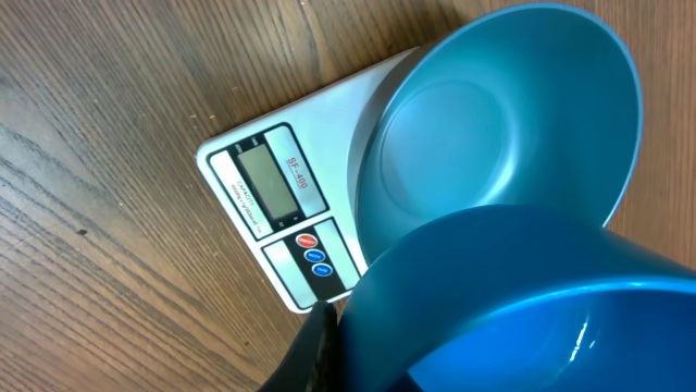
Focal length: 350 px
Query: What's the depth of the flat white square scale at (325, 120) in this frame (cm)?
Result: 21.7 cm.
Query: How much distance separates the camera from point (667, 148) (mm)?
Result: 364 mm.
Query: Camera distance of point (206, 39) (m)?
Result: 0.201 m.
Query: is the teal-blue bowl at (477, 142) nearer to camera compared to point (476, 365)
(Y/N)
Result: N.
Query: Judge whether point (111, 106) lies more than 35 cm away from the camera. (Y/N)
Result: N.
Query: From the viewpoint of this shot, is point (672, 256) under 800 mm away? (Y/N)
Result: Y.
